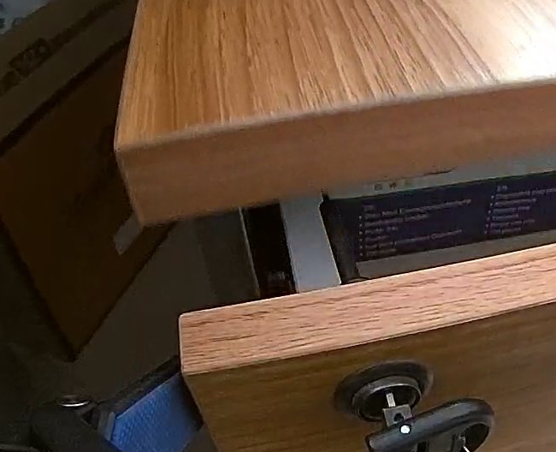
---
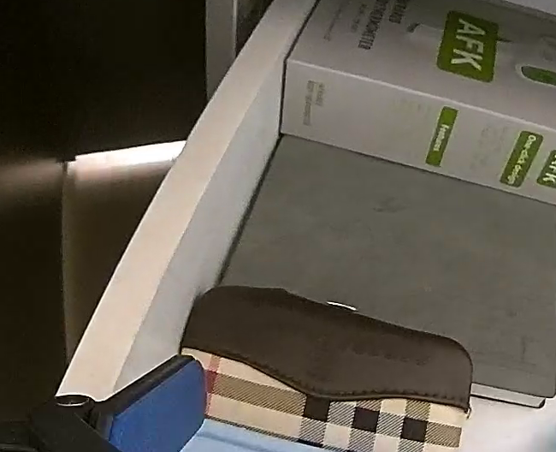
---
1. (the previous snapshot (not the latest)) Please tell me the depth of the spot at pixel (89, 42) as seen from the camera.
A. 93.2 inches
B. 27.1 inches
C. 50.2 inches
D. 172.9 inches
B
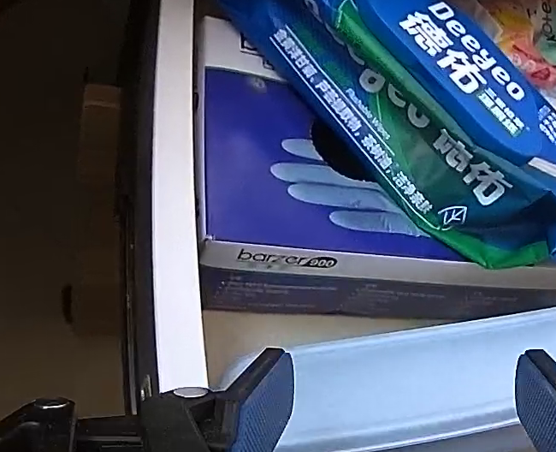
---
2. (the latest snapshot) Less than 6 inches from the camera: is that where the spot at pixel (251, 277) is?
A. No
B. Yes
A
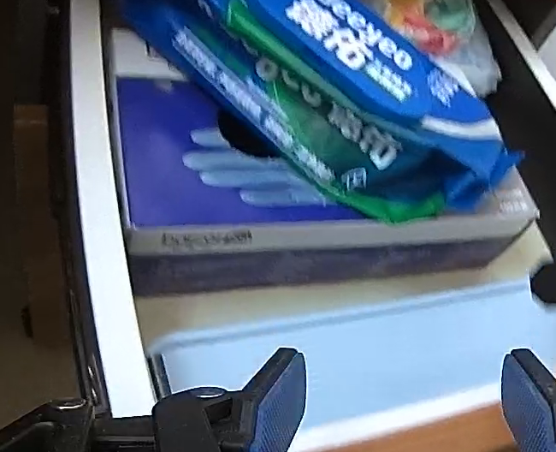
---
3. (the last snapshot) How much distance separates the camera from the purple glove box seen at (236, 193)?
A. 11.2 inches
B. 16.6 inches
A
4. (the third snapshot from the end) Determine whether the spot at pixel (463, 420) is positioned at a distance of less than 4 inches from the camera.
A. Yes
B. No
B
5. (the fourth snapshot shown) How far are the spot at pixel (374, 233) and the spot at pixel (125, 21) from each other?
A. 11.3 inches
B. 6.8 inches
B
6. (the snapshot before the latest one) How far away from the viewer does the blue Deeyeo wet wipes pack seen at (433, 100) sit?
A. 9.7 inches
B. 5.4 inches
A
